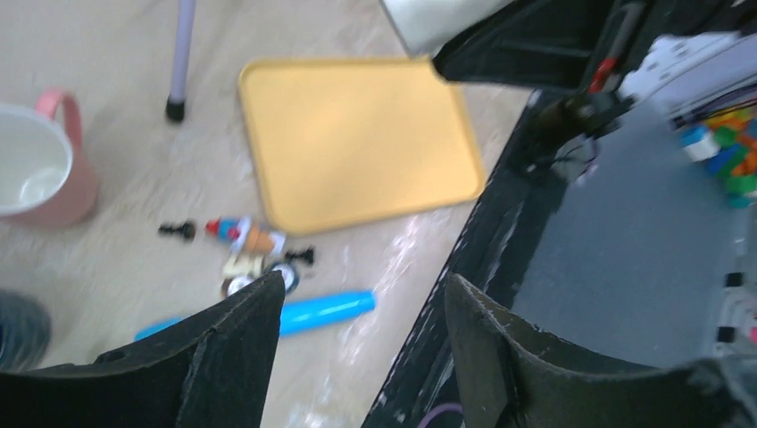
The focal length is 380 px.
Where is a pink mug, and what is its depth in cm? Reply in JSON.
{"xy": [56, 204], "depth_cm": 29.5}
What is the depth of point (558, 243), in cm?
57.9
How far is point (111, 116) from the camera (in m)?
0.400
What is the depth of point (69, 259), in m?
0.359
